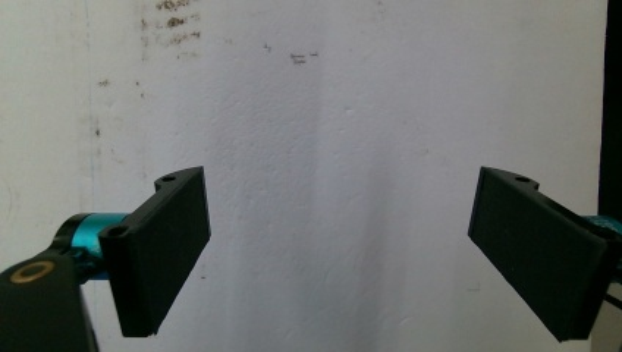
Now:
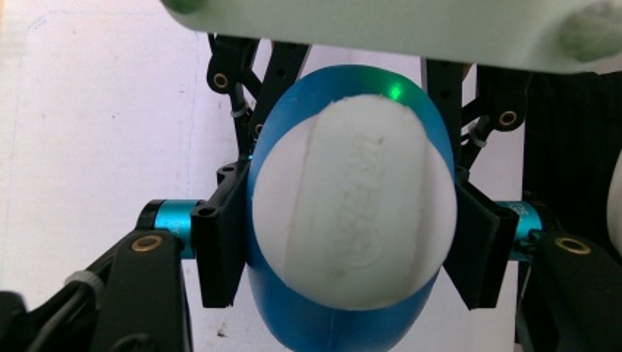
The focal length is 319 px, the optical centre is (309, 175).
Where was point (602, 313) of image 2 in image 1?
on the gripper
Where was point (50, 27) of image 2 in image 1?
out of view
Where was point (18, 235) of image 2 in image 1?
out of view
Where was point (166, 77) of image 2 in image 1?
out of view
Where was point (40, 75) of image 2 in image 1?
out of view
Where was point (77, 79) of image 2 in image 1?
out of view
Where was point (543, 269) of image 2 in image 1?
on the gripper
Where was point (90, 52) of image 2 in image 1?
out of view
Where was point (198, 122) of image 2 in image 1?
out of view
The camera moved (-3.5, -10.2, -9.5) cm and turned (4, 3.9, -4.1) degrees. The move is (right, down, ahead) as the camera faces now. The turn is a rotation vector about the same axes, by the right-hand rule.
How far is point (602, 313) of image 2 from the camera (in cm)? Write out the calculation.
In image 1: it moves with the camera, so can't triangulate
Estimated depth ≈ 5.5 cm
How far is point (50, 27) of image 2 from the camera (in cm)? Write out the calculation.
In image 1: out of view, so can't triangulate
Estimated depth ≈ 31.2 cm
